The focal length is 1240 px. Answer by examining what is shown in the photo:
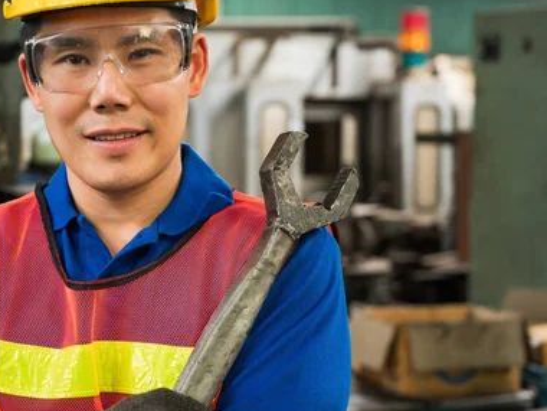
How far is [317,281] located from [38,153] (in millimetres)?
3048

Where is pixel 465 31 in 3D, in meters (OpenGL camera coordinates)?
(2.46, 2.23, -15.92)

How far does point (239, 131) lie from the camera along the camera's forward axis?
320 inches

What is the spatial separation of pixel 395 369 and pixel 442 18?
38.3ft

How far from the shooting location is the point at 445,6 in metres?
15.8

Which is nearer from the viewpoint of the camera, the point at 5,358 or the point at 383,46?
the point at 5,358

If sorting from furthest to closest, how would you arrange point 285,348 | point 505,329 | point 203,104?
1. point 203,104
2. point 505,329
3. point 285,348

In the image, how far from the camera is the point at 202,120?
808 centimetres

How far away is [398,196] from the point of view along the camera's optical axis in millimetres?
9237

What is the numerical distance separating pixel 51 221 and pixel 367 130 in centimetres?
753

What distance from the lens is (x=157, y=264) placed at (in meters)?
1.62

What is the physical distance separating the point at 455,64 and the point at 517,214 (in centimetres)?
474

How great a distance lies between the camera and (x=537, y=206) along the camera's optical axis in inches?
236

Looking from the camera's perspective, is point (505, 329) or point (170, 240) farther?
point (505, 329)

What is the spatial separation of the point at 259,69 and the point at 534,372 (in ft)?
13.2

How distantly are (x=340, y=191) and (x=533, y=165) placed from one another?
4454 millimetres

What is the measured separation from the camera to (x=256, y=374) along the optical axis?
154 centimetres

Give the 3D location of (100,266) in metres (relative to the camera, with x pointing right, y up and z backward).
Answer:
(-0.23, -0.08, -1.64)

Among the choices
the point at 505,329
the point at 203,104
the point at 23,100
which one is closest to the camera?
the point at 23,100

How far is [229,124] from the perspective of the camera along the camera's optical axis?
26.7ft

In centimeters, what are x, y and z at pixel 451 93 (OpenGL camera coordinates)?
(139, 88, -968)

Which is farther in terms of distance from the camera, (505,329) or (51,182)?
(505,329)

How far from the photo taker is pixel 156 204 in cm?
168
